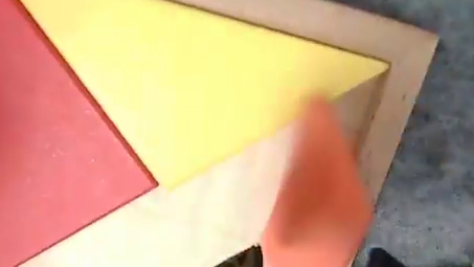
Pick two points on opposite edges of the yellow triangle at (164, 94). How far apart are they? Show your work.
Actual span ~ 4.5 cm
Edge pixels: (145, 164), (190, 7)
Span in the image = sqrt((190 - 145)**2 + (164 - 7)**2) = 163 px
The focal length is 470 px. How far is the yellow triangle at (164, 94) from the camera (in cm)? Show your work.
Distance from the camera = focal length * actual span / span in the image = 470 * 4.5 / 163 = 13.0 cm
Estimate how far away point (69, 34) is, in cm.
12.0
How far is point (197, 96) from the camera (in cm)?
12.6
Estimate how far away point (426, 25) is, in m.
0.126
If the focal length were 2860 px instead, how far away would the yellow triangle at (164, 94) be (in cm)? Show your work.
Distance from the camera = focal length * actual span / span in the image = 2860 * 4.5 / 163 = 79.0 cm
